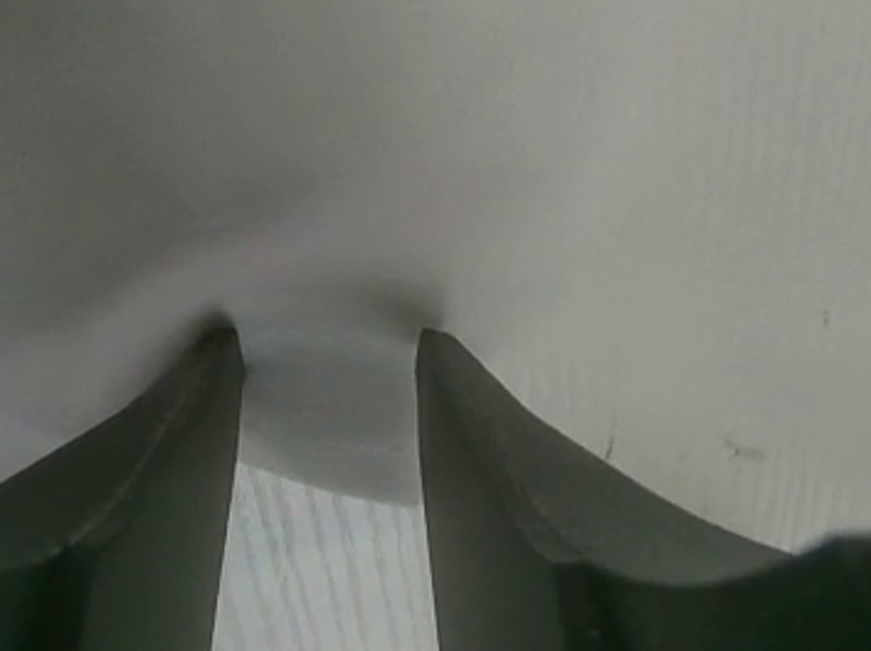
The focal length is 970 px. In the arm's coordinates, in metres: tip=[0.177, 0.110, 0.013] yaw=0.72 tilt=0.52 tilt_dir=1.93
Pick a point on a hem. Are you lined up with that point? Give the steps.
Hem: pixel (326, 400)
Going straight down, the gripper lands at: (313, 349)
Error right in the picture ≈ 0.002 m
Error up in the picture ≈ -0.010 m
Picture right, in the arm's axes = (cos(yaw), sin(yaw)) = (cos(0.72), sin(0.72)) = (0.752, 0.659)
Picture up, in the arm's axes = (-sin(yaw), cos(yaw)) = (-0.659, 0.752)
Move = error right * picture right + error up * picture up = 0.002 * (0.752, 0.659) + (-0.010) * (-0.659, 0.752) = (0.008, -0.006) m
New position = tip + move = (0.177, 0.110) + (0.008, -0.006) = (0.185, 0.104) m
Length of the move = sqrt(0.008^2 + (-0.006)^2) = 0.010 m
Lined up (within 0.02 m)? 0.010 < 0.02, so yes
